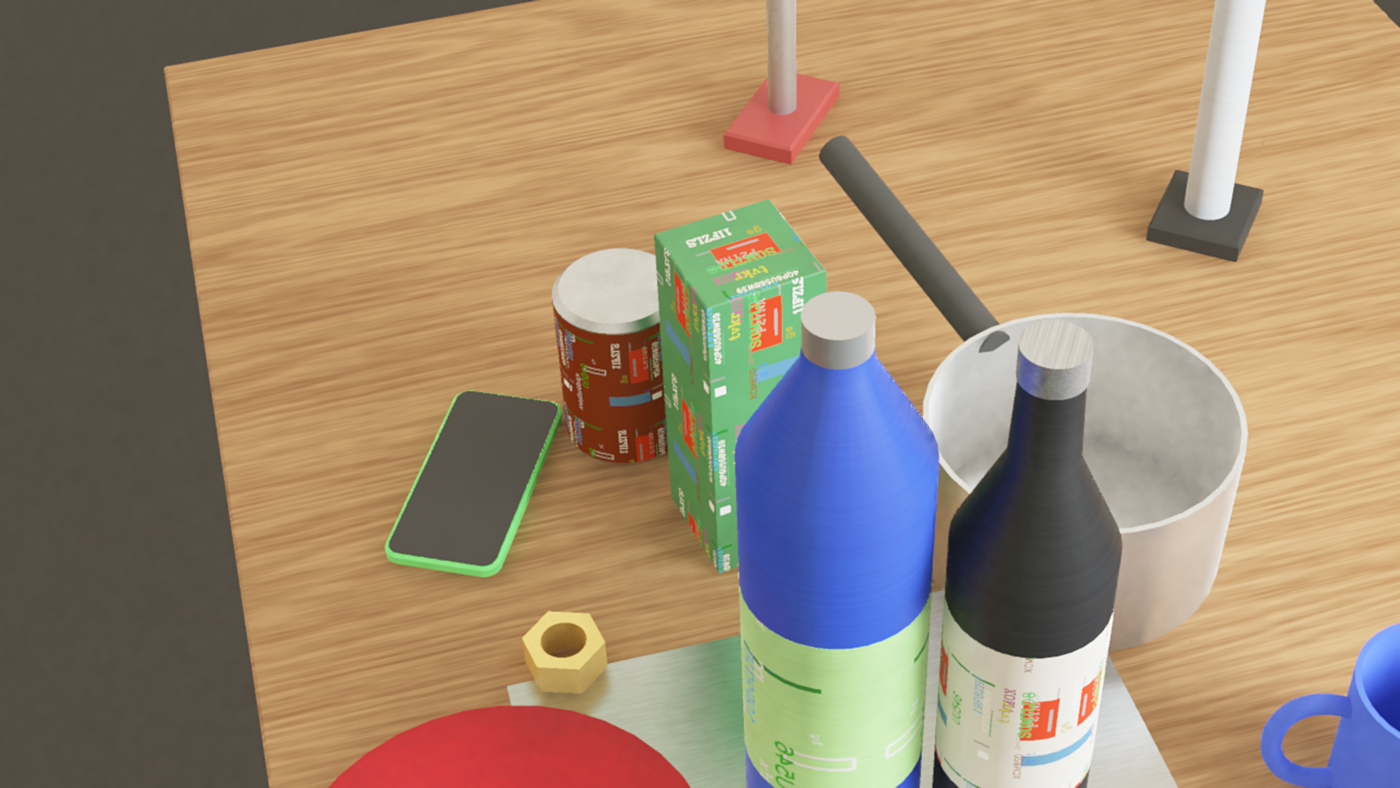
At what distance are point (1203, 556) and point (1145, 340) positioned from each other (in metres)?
0.134

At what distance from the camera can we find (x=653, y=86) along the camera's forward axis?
1.506 m

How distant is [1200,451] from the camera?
1.158 metres

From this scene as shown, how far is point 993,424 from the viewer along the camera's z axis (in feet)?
3.938

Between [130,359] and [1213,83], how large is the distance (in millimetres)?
1599

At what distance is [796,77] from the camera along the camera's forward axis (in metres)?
1.481

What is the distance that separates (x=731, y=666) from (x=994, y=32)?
2.082 ft

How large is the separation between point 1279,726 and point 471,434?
500mm

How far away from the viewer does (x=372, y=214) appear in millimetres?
1407

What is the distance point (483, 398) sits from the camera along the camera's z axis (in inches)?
49.42

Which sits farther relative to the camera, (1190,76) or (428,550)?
(1190,76)

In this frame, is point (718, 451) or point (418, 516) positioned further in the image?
point (418, 516)

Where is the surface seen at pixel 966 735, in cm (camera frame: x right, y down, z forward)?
(12.4, 15.9, 96.4)

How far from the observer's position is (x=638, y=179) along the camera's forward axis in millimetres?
1424

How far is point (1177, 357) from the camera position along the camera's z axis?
114.4cm

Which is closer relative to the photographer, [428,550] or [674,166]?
[428,550]

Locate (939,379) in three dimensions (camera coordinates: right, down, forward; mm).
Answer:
(131, -8, 1129)
